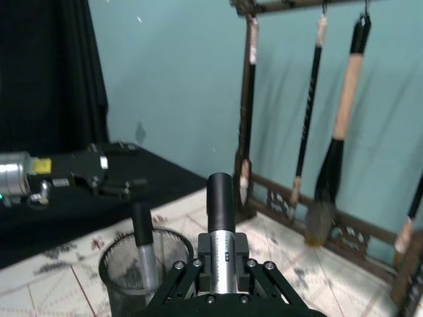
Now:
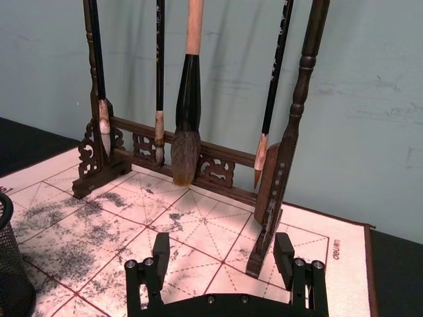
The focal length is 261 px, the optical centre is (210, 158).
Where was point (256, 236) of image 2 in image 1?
[388, 315]
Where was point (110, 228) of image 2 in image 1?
hidden
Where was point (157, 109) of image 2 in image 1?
[296, 175]
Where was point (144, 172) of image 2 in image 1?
[268, 220]
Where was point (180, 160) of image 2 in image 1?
[315, 226]
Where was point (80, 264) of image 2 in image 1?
hidden
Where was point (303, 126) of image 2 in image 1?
out of view
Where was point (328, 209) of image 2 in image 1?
out of view
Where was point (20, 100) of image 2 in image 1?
[170, 142]
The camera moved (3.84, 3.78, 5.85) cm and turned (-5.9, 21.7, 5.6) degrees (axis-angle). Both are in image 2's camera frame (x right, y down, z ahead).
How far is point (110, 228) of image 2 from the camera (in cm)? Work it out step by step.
Match in image 1: hidden, so can't triangulate
Depth by eye ≈ 31.0 cm
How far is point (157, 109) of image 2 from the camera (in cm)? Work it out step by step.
Match in image 1: (296, 175)
Lens distortion: small
Corrected for the turn = (296, 175) rotated by (5.9, -21.7, -5.6) degrees = (194, 144)
Disparity in x = 194 - 157 = 37 px
Pixels from centre = 194 - 210 = -16 px
Depth = (focal length × move right - pixels from centre × move ahead) / disparity = (261 × 3.84 - (-16) × 5.85) / 37 = (1002.24 - (-93.6)) / 37 = 1095.84 / 37 = 29.6 cm
